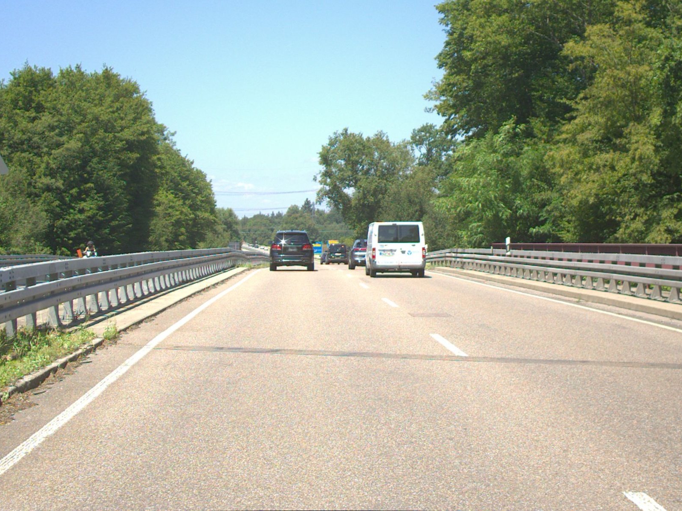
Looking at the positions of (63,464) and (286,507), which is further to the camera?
(63,464)

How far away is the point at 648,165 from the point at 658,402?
4063 cm

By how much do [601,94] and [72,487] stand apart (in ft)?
169

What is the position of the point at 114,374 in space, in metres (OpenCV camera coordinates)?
(-2.19, 1.14, 14.08)

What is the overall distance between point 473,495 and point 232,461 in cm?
177

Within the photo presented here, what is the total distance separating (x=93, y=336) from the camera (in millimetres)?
17035

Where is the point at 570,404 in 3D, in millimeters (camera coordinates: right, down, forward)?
(1826, 1181, 11672)

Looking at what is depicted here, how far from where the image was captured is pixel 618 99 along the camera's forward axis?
5448cm

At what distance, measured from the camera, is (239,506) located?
765 cm

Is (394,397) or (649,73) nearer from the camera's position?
(394,397)

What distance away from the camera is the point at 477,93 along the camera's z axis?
7429 centimetres

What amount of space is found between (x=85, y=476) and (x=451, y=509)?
232 cm

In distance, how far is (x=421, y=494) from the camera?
8078 millimetres

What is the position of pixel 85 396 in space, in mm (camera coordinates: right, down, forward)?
(-2188, 1200, 12465)

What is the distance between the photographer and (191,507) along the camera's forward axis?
759 centimetres

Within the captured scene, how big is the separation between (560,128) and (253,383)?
48013mm

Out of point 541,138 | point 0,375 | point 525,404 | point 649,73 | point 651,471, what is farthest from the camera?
point 541,138

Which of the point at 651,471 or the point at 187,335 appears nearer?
the point at 651,471

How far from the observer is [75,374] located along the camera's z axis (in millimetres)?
14131

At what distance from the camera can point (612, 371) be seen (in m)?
14.0

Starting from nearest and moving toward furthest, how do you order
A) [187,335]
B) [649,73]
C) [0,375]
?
1. [0,375]
2. [187,335]
3. [649,73]

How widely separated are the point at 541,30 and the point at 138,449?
187 ft

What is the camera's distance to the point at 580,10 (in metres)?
59.4
